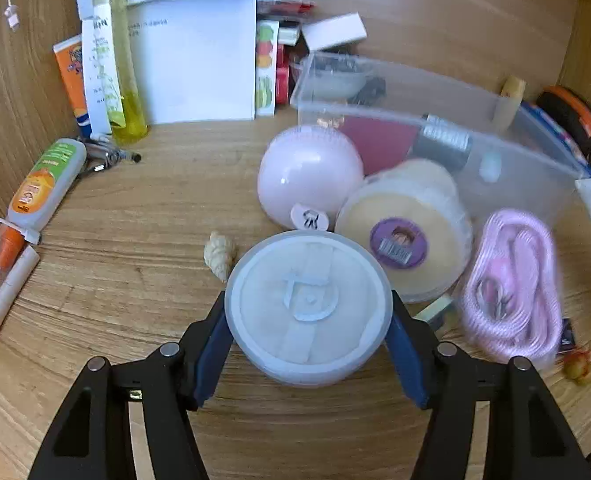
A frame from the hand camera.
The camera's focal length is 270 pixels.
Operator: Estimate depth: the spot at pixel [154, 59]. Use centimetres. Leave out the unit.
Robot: 21.0
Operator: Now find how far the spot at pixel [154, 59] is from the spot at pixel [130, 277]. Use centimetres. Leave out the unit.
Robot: 22.6
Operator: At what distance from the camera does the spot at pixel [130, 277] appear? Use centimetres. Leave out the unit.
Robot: 14.2
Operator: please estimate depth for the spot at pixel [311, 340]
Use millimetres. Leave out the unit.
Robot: 89
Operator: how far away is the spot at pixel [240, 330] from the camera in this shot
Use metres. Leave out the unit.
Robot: 0.091
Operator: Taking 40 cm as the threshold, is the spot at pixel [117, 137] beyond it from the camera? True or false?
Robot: False
